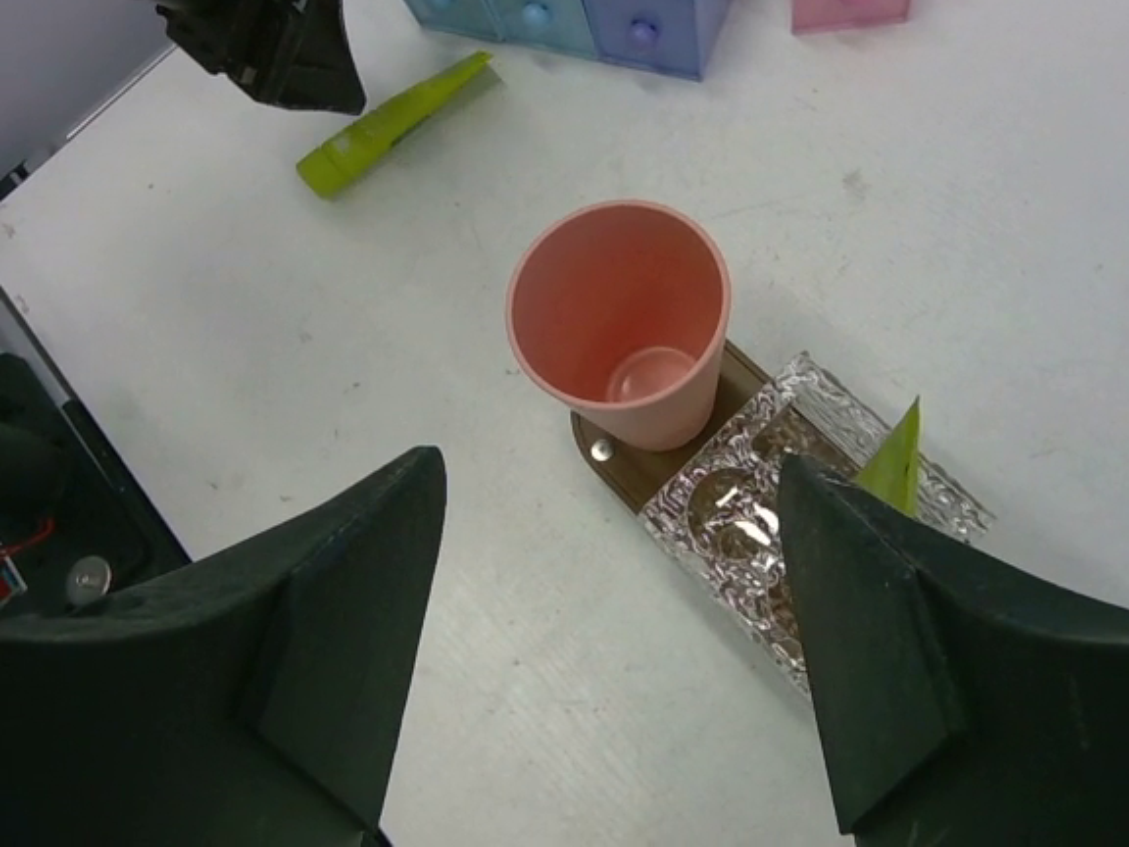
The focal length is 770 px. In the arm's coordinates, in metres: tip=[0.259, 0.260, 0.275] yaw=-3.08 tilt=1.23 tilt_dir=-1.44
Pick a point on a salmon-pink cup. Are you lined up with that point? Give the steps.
Salmon-pink cup: at (620, 293)
Going straight down, the gripper lands at: (692, 568)
Offset right in the picture ≈ -0.031 m
Offset up in the picture ≈ 0.128 m
Picture right, in the arm's axes = (cos(yaw), sin(yaw)) = (cos(-3.08), sin(-3.08)) = (-0.998, -0.062)
Picture up, in the arm's axes = (-sin(yaw), cos(yaw)) = (0.062, -0.998)
Move = offset right * picture right + offset up * picture up = -0.031 * (-0.998, -0.062) + 0.128 * (0.062, -0.998) = (0.039, -0.126) m
Target = tip + move = (0.259, 0.260) + (0.039, -0.126) = (0.298, 0.134) m
Length of the move = sqrt(0.039^2 + (-0.126)^2) = 0.132 m
Lined up (within 0.02 m)? 0.132 >= 0.02, so no
